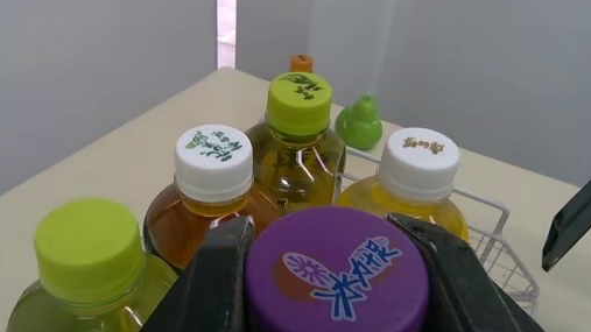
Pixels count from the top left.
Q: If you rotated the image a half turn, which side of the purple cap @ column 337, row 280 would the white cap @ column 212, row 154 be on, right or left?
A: Right.
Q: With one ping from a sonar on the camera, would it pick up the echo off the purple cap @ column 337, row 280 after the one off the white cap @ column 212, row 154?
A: No.
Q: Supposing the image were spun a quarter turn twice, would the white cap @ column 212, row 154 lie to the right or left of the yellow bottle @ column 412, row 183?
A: Right.
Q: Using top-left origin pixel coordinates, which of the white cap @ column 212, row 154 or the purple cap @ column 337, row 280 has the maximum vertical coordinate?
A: The purple cap.
